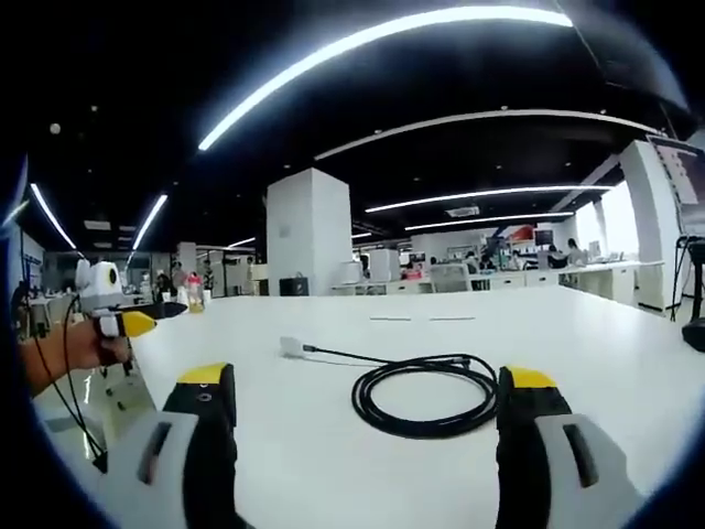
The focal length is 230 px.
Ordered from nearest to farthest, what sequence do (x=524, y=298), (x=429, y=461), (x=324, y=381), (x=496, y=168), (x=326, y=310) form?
(x=429, y=461), (x=324, y=381), (x=524, y=298), (x=326, y=310), (x=496, y=168)

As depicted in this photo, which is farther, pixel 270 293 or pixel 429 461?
pixel 270 293

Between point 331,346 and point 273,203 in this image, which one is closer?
point 331,346

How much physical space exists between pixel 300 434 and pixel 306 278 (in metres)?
3.229

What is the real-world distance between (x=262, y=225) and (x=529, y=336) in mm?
4369

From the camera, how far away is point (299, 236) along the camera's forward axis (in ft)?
11.135

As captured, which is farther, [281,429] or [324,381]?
[324,381]

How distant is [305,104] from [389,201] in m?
3.446

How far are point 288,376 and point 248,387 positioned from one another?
0.061m

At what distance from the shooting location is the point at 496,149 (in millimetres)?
2971

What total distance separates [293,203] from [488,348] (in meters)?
3.614

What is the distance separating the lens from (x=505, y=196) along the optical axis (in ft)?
15.284

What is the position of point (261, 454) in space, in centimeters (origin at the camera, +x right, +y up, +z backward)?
(-8.1, -14.5, -12.5)

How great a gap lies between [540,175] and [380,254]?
390.6 centimetres

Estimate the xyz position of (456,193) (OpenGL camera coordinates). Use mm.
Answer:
(2009, 1675, -4689)

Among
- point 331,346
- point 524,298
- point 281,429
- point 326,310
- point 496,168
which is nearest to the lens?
point 281,429

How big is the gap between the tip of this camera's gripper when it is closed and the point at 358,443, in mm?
88

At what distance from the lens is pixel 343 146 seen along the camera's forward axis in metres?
2.938

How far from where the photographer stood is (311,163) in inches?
131.80

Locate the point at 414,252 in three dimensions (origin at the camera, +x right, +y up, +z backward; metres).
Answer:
(1.288, 0.426, -6.026)

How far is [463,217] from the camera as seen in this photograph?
5.338 m

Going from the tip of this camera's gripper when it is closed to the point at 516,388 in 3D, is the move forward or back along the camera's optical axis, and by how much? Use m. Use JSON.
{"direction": "back", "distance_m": 0.050}

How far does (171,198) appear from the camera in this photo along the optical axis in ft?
10.931

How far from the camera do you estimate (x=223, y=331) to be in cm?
55.4

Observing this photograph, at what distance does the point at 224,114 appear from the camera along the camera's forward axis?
5.569 ft

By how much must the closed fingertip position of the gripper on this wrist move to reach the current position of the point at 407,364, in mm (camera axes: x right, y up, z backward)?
(43, -69, -157)

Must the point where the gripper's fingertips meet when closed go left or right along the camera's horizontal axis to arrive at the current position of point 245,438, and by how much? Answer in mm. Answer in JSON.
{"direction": "left", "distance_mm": 116}
